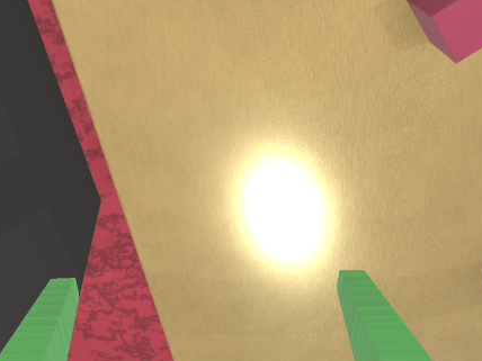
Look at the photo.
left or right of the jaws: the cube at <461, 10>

right

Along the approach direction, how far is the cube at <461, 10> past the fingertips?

214 mm

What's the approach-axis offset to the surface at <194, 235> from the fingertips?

258 mm

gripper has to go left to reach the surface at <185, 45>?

yes

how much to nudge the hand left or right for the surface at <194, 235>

left by 8 mm

